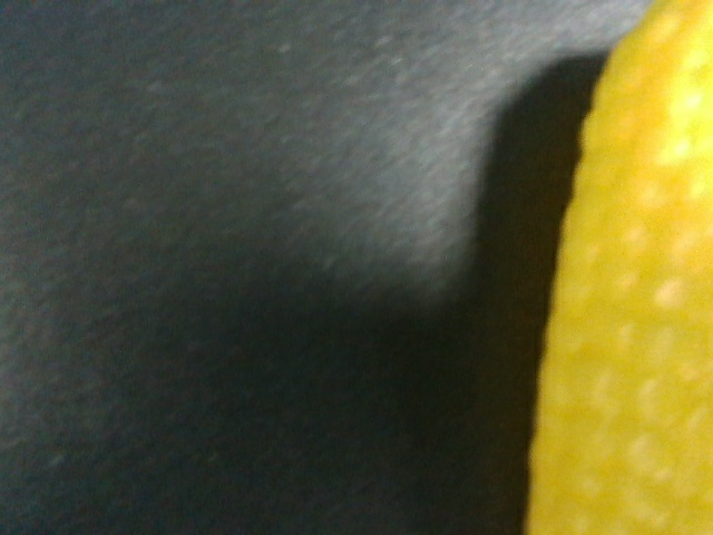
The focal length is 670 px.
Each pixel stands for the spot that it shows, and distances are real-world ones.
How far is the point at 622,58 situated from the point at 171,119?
0.054m

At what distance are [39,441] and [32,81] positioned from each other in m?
0.046

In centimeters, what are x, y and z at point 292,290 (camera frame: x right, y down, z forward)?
(-0.8, 0.3, 8.7)

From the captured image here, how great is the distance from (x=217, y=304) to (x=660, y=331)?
52 millimetres

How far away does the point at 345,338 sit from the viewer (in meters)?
0.087

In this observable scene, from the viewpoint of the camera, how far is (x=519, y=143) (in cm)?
8.7

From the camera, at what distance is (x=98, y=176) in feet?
0.286

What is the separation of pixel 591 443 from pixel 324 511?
3.7 centimetres

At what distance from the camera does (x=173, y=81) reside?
0.286ft

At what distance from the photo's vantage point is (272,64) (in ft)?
0.286

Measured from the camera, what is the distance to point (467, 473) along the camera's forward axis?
0.287 feet

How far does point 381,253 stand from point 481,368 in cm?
2.0

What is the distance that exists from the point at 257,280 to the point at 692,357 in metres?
0.051

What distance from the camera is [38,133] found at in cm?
8.7

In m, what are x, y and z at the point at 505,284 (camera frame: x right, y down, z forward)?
(0.019, 0.002, 0.087)

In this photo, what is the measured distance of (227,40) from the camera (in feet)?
0.286

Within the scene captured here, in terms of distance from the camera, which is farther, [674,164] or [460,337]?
[460,337]

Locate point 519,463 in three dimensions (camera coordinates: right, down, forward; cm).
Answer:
(2.1, 2.5, 8.7)

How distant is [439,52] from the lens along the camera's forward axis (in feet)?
0.286

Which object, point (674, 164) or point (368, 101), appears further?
point (368, 101)
